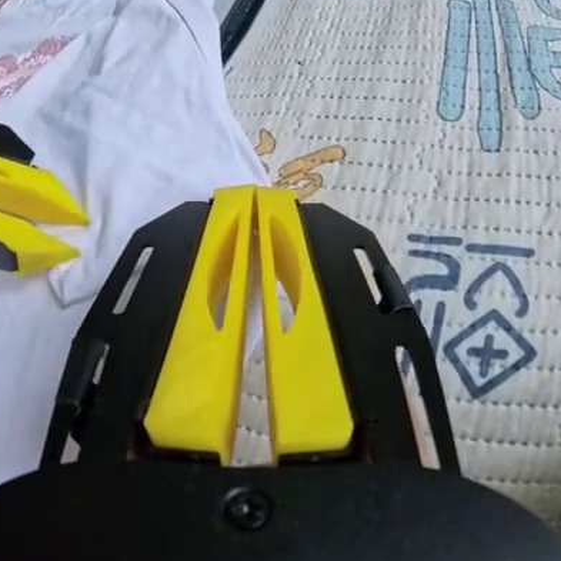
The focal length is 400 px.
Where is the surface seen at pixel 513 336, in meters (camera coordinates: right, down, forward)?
(0.108, 0.029, 0.174)

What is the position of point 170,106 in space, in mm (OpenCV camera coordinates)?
(-78, -122, 261)

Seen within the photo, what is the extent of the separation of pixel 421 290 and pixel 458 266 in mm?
23

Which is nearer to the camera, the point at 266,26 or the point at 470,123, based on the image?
the point at 470,123

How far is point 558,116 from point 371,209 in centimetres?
13.4

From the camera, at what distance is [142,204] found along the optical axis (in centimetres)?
23.6

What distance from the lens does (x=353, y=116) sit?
236 millimetres

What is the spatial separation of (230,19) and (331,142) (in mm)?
169

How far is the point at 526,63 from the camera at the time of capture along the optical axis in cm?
21.6

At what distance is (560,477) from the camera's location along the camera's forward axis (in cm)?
14.8

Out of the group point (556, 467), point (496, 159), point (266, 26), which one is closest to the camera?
point (556, 467)

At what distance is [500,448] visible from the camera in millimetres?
161

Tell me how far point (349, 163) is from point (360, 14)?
14.7 cm

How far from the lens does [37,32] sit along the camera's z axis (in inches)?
15.73

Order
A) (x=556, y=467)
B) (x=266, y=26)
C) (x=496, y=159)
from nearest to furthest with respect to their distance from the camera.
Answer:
(x=556, y=467) < (x=496, y=159) < (x=266, y=26)

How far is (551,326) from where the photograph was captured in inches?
6.66

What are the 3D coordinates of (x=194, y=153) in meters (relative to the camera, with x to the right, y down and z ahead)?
(-0.054, -0.079, 0.243)

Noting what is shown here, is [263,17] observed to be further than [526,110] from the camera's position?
Yes

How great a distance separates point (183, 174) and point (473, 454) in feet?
0.710

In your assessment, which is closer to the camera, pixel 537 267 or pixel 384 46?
pixel 537 267

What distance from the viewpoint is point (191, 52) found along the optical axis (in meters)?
0.276

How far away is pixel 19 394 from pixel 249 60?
0.288 metres

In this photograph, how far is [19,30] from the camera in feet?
1.418
